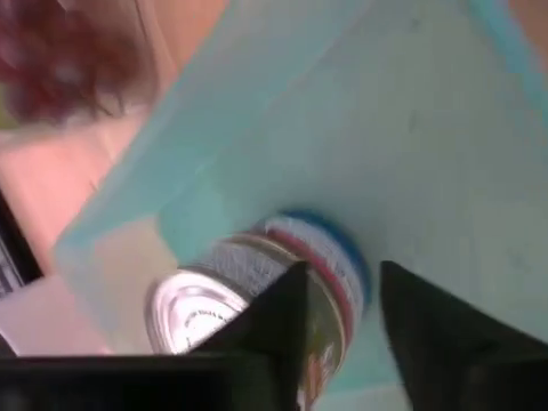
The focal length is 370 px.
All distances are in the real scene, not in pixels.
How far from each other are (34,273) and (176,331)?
0.333m

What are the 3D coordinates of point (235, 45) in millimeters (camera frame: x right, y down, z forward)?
(-19, -80, 188)

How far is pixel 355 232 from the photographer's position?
19.0 centimetres

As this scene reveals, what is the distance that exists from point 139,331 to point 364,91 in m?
0.317

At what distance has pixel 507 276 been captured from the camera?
0.504 feet

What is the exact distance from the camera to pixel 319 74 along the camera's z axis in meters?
0.169

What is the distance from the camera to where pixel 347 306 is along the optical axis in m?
0.170

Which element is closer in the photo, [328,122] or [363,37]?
[363,37]

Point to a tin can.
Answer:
(244, 299)

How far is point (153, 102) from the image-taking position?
23.7 centimetres

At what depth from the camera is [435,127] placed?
0.148 m

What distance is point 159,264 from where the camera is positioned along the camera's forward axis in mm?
304

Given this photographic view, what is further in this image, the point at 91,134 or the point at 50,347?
the point at 50,347

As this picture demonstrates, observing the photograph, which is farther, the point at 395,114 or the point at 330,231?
the point at 330,231

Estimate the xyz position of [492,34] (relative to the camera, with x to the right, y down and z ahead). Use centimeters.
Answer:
(7.9, -6.1, 12.6)

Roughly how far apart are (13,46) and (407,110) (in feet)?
0.596

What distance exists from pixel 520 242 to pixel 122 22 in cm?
22.9

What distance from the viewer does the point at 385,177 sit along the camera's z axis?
169 millimetres
